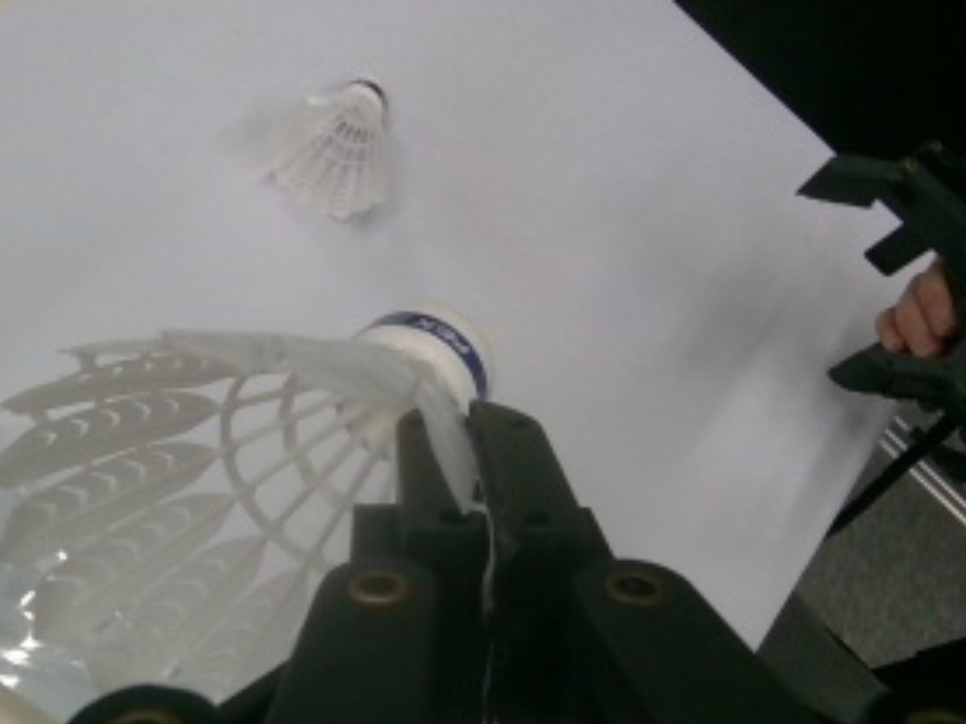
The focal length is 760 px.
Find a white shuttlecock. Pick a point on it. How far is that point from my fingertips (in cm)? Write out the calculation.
Where the fingertips would meet: at (454, 470), depth ≈ 11.4 cm
White shuttlecock: at (330, 166), depth ≈ 40.2 cm
Ahead = object depth - fingertip depth = 40.2 - 11.4 = 28.8 cm
Right of the fingertips ≈ -4.1 cm
Down from the fingertips ≈ -14.2 cm
Straight-line distance = √(ahead² + right² + down²) = √(28.8² + (-4.1)² + (-14.2)²) = 32.4 cm
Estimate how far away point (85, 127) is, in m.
0.368
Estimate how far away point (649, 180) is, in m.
0.465
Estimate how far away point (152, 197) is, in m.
0.366
